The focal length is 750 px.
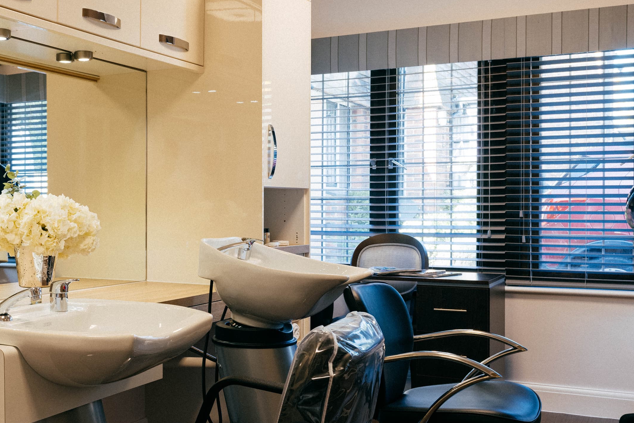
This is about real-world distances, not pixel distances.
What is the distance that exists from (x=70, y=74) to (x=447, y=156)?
2509 mm

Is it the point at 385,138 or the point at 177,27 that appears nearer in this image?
the point at 177,27

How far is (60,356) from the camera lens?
1.55m

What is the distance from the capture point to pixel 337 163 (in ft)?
16.1

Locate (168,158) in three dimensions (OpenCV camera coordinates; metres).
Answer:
(-0.66, -0.24, 3.27)

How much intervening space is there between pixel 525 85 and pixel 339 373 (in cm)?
346

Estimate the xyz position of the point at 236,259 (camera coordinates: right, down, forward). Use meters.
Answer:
(-0.25, 0.15, 2.33)

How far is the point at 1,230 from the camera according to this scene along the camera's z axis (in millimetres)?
2016

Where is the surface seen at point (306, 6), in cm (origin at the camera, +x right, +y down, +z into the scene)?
(-5, -98, 358)

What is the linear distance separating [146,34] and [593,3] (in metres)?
2.71

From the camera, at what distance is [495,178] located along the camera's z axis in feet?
15.0

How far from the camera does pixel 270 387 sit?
6.16ft

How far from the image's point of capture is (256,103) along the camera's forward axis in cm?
316

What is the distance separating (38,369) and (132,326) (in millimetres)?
391

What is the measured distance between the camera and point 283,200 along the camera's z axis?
370 cm

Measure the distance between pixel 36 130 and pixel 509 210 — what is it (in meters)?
2.86

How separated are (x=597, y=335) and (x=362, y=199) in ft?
5.06

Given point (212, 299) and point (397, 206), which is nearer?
point (212, 299)

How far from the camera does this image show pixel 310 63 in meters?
4.21

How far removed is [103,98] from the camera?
10.3 ft

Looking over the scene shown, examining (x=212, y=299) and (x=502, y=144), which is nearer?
(x=212, y=299)
